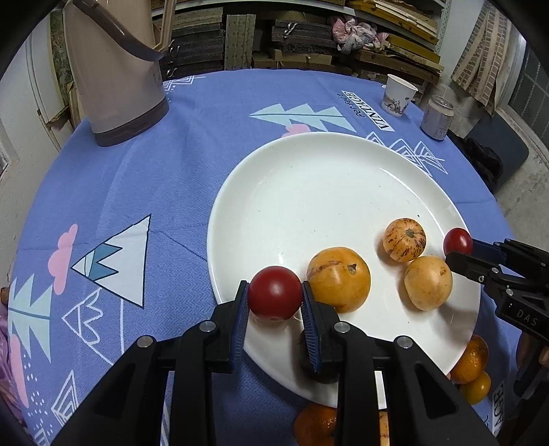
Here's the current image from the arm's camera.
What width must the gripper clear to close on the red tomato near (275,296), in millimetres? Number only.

28

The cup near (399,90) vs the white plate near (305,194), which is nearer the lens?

white plate

